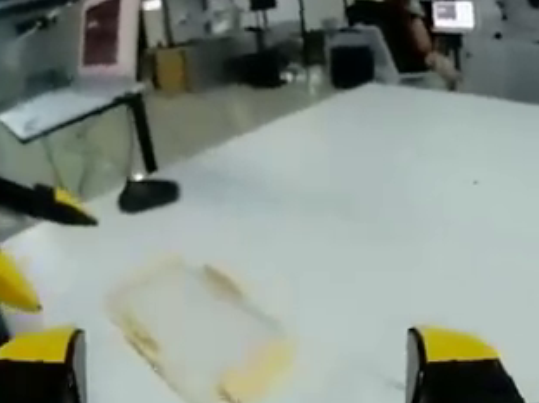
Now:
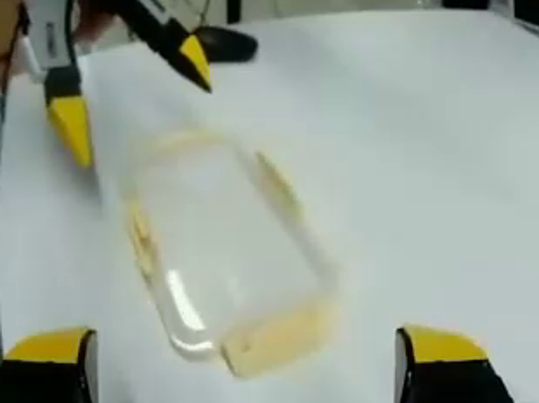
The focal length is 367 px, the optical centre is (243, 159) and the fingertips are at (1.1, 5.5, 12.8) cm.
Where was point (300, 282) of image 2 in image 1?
[261, 337]
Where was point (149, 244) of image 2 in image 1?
[152, 341]
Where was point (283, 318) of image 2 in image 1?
[258, 361]
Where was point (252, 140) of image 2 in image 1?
[197, 258]
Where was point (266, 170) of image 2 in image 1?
[211, 274]
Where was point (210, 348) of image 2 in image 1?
[213, 395]
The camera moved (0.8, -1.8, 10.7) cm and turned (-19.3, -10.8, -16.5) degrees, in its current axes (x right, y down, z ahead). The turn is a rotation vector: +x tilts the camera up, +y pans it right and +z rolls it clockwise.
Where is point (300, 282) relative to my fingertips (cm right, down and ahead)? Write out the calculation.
In image 1: (261, 337)
Lens distortion: too large to triangulate
Estimated depth ≈ 21.9 cm
Right of the camera ≈ 3.6 cm
Down from the camera ≈ 7.7 cm
From the fingertips = (right, down, depth) - fingertips = (3.6, 7.7, 21.9) - (1.1, 5.5, 12.8) = (2.5, 2.2, 9.1) cm
Would closing now pinch that exact spot? no
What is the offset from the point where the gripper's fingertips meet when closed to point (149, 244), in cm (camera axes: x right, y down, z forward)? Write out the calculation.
In image 1: (152, 341)
Lens distortion: too large to triangulate
Estimated depth ≈ 20.8 cm
Right of the camera ≈ -5.5 cm
Down from the camera ≈ 5.0 cm
From the fingertips = (right, down, depth) - fingertips = (-5.5, 5.0, 20.8) - (1.1, 5.5, 12.8) = (-6.6, -0.5, 8.0) cm
Would closing now pinch that exact spot? no
